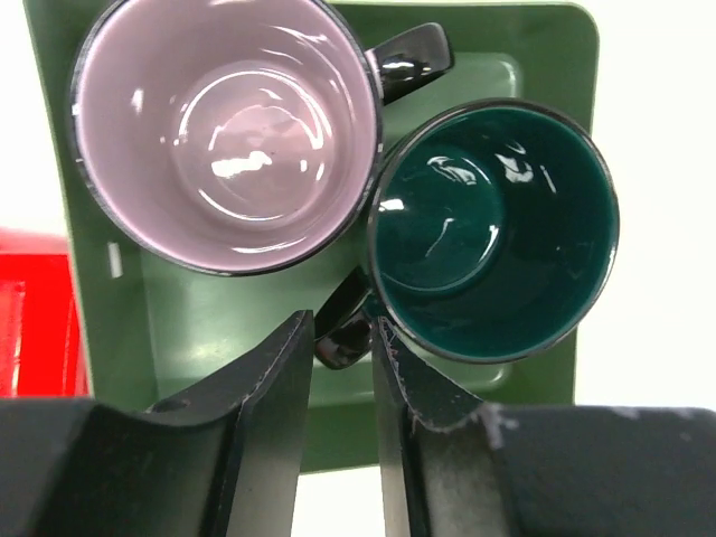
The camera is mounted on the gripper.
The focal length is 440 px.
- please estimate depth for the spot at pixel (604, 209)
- roughly 15.1 cm
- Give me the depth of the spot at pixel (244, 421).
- roughly 6.4 cm
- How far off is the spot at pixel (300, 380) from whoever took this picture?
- roughly 11.6 cm
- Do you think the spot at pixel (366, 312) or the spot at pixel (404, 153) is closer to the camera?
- the spot at pixel (404, 153)
